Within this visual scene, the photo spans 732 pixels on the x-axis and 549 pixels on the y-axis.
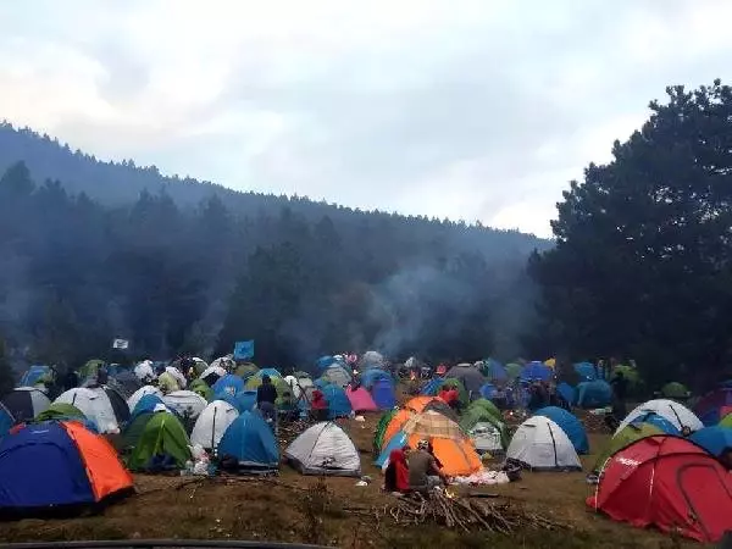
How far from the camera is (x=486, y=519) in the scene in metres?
10.4

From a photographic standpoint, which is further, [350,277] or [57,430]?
[350,277]

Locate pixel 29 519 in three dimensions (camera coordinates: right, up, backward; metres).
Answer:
(-5.03, -3.66, -10.48)

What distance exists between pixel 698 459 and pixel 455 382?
15.7 meters

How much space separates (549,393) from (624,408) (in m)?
2.49

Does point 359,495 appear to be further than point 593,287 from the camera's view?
No

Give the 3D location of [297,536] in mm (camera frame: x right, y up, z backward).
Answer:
(-967, -3670, -9812)

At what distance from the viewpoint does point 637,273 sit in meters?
26.1

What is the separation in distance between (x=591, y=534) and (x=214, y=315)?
60.1m

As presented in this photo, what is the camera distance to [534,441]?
52.1 ft

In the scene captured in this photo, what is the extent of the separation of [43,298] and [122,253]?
7427 millimetres

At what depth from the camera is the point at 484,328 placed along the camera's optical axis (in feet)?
168

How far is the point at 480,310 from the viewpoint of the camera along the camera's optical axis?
192 feet

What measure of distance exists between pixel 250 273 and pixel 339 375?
57.9 feet

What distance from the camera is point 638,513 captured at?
11203 mm

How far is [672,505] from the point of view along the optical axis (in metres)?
10.8

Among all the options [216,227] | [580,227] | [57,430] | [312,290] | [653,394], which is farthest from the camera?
[216,227]

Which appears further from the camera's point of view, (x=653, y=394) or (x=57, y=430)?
(x=653, y=394)

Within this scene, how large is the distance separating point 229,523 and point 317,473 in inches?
184

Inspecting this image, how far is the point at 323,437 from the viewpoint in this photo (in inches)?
591

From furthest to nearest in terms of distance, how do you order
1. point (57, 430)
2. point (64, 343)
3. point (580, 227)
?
point (64, 343) → point (580, 227) → point (57, 430)

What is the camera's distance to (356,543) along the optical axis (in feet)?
31.4

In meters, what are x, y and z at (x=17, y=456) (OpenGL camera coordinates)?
(-5.46, -2.86, -10.97)
